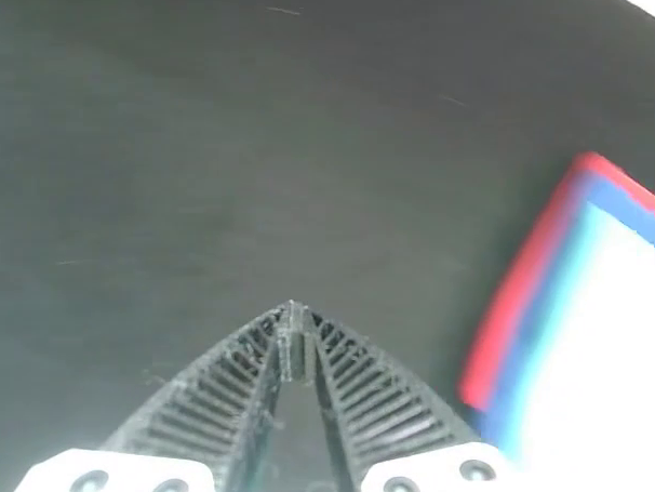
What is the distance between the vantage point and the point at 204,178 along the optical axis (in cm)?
23.9

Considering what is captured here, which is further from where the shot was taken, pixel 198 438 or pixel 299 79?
pixel 299 79

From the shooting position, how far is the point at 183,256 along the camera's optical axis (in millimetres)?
233

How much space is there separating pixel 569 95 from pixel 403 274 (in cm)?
13.1

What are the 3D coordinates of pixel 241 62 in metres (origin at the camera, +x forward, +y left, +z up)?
(0.248, 0.044, 0.093)

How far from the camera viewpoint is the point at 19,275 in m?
0.227

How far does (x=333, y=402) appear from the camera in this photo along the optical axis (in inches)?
3.75

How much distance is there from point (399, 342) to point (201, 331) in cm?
9.5

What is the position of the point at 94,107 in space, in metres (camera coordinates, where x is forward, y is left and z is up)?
(0.239, 0.114, 0.068)

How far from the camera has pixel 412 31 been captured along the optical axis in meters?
0.258

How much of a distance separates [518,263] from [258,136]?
14.3cm

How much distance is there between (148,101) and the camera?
0.241 meters

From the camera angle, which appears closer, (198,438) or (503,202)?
(198,438)

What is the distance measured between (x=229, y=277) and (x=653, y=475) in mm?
198

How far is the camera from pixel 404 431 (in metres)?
0.088

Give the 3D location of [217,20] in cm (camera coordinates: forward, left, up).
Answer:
(25.0, 5.6, 11.5)

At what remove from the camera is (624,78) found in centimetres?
26.5

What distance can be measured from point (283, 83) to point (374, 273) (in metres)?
0.106

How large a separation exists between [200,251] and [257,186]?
4.2 cm

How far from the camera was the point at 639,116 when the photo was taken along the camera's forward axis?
0.264 meters

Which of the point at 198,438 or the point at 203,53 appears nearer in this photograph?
the point at 198,438
